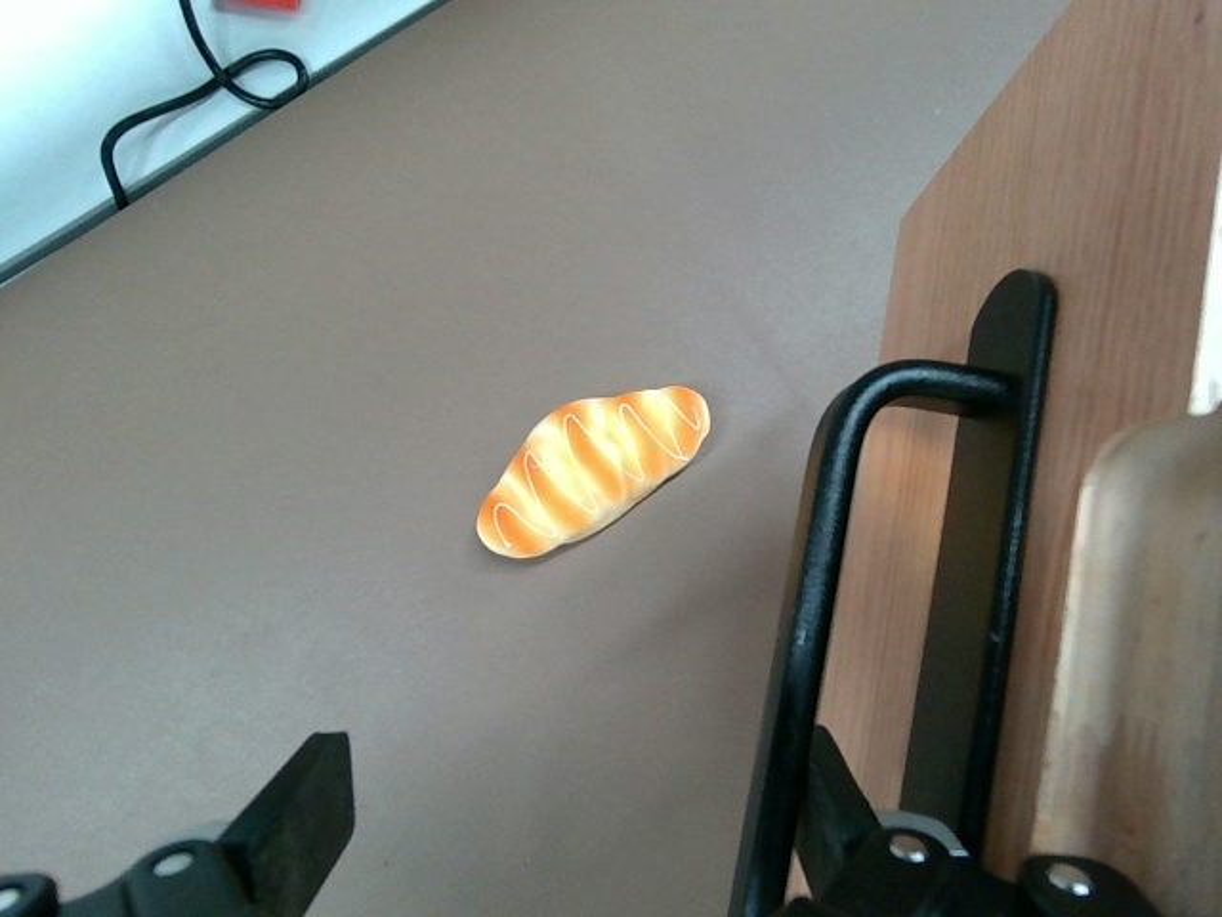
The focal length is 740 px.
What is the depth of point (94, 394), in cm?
41.4
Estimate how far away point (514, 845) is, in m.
0.379
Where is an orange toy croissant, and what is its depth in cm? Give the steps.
Pixel: (596, 457)
Edge pixels: (483, 543), (684, 388)
Apparent size = √((684 - 483)² + (543 - 388)²) = 254 px
Actual size ≈ 12.8 cm
Distance from the camera = focal length × actual size / apparent size = 740 × 12.8 / 254 = 37.3 cm
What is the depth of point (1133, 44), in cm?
13.9
